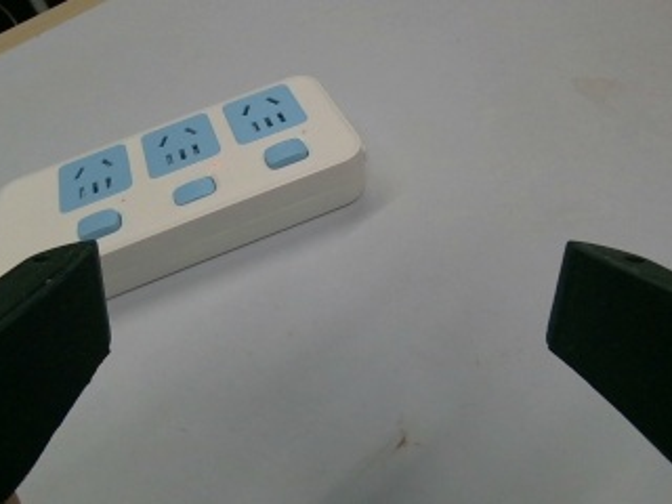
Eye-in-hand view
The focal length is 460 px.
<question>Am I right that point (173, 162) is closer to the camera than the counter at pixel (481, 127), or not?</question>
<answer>Yep.</answer>
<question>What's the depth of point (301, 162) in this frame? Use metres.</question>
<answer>The depth is 0.191 metres.</answer>
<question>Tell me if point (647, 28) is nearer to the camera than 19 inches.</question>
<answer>Yep.</answer>
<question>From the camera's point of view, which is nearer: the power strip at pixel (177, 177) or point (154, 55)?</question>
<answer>The closer one is the power strip at pixel (177, 177).</answer>
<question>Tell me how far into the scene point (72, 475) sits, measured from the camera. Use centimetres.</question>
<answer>The camera is 15.3 centimetres from point (72, 475).</answer>
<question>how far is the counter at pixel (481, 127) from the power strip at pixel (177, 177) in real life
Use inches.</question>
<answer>The distance is about 5.9 inches.</answer>
